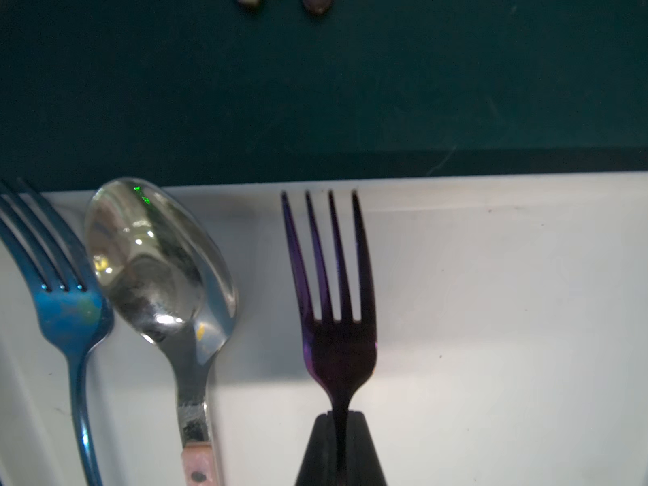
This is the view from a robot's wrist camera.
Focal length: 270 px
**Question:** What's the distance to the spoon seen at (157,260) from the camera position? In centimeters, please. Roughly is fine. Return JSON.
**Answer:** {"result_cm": 9}

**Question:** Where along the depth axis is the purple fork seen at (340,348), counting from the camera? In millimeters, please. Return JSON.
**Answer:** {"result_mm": 86}

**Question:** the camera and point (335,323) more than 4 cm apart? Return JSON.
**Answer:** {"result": true}

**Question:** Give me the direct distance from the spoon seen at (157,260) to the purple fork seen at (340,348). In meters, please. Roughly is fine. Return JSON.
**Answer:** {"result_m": 0.06}

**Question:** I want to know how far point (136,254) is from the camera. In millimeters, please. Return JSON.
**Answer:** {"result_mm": 86}

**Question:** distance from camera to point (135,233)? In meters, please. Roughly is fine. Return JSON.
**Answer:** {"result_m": 0.08}

